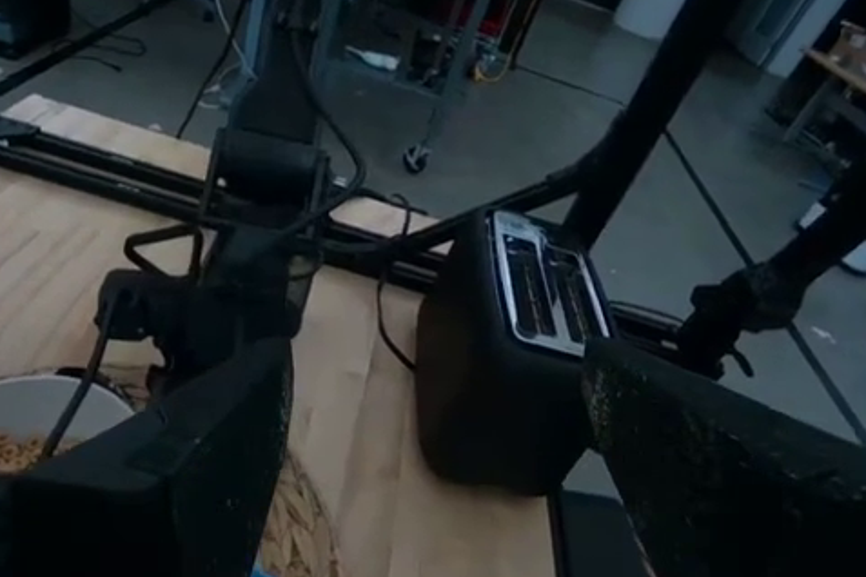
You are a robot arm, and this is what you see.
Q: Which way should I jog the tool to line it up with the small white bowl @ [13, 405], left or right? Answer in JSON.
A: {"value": "left"}
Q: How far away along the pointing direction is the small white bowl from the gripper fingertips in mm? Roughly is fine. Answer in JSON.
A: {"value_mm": 263}
